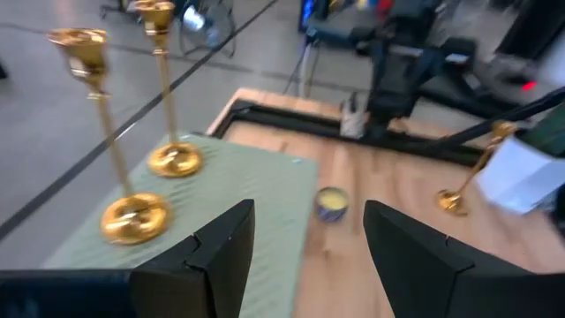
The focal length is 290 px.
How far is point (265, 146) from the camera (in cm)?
68.1
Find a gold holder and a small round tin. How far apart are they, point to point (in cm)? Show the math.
Gold holder: at (136, 215), depth ≈ 29.9 cm
Small round tin: at (332, 200), depth ≈ 52.7 cm
Offset in the image plane ≈ 24.4 cm
Depth offset = 52.7 − 29.9 = 22.8 cm
Straight-line distance = √(offset in the image plane² + depth offset²) = √(24.4² + 22.8²) = 33.4 cm
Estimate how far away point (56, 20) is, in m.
3.385
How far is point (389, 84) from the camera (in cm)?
61.7
